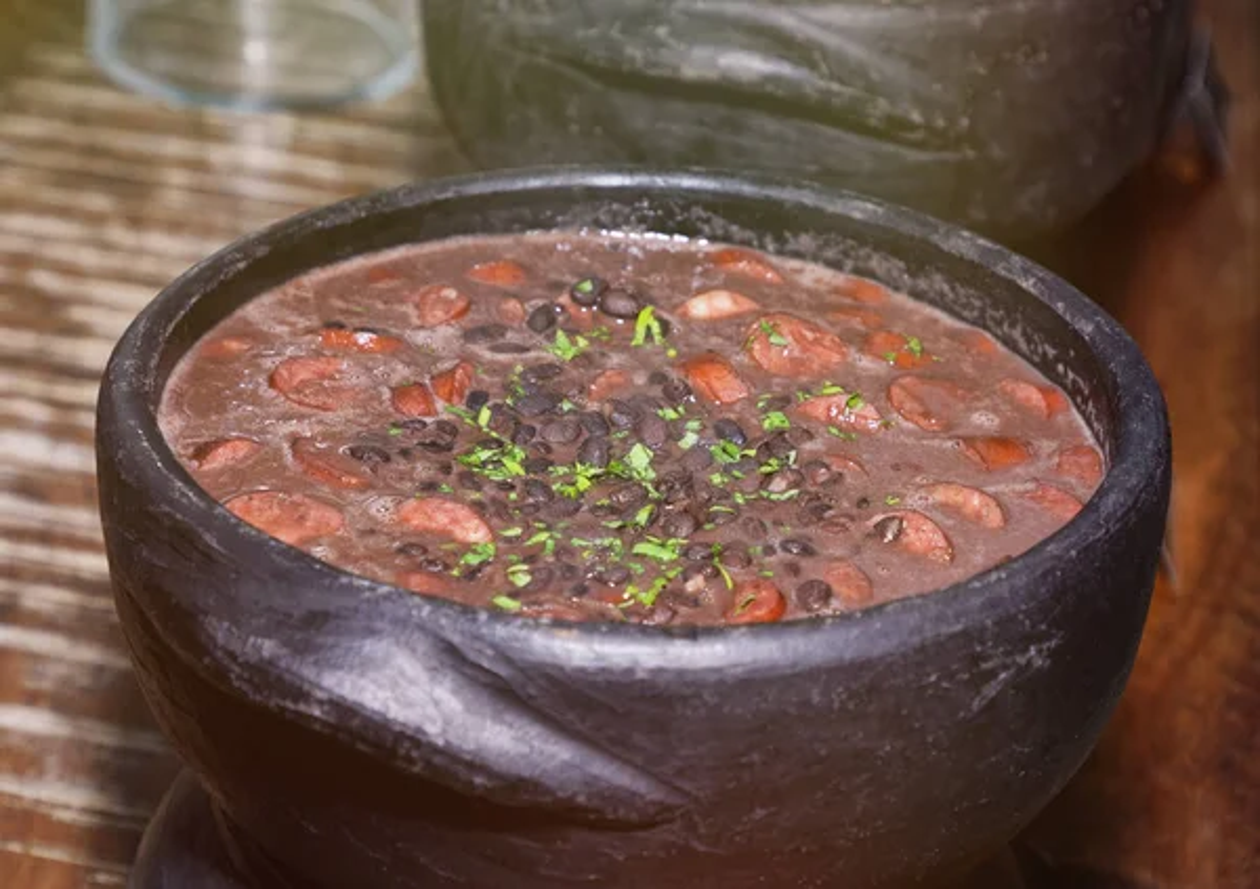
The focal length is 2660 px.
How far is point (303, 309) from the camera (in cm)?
68.6
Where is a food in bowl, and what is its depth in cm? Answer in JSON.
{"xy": [628, 429], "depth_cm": 65.1}
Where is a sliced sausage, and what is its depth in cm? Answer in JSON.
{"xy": [286, 515], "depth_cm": 59.5}
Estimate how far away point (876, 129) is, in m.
0.853
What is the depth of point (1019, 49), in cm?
84.8
